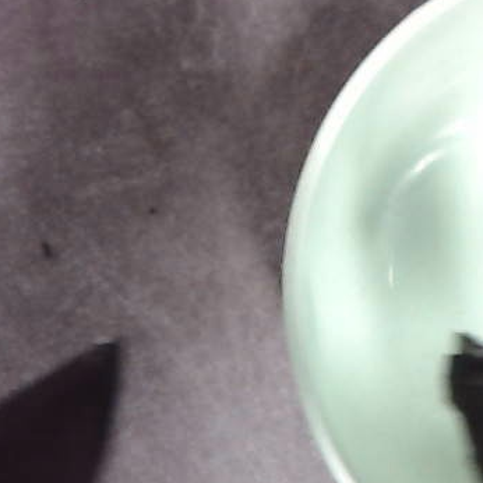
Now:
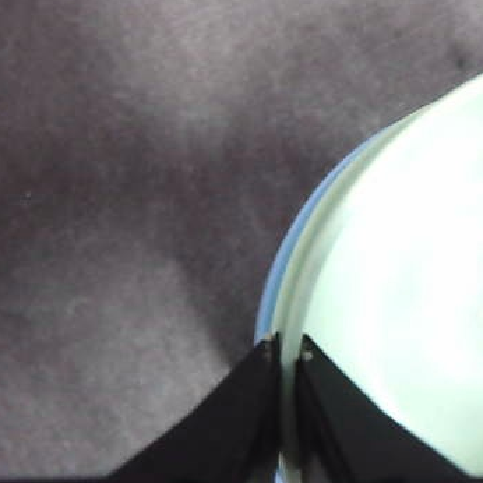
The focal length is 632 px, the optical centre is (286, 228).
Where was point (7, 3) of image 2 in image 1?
out of view
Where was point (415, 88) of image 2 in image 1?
out of view
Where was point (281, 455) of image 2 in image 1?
on the gripper
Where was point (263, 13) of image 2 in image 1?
out of view
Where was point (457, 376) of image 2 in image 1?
out of view
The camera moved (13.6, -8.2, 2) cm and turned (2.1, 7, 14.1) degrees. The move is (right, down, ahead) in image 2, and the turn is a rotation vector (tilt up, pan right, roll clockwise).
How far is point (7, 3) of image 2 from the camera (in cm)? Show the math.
In image 1: out of view, so can't triangulate
Depth by eye ≈ 19.4 cm
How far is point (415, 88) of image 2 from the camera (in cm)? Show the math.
In image 1: out of view, so can't triangulate
Depth by eye ≈ 22.9 cm
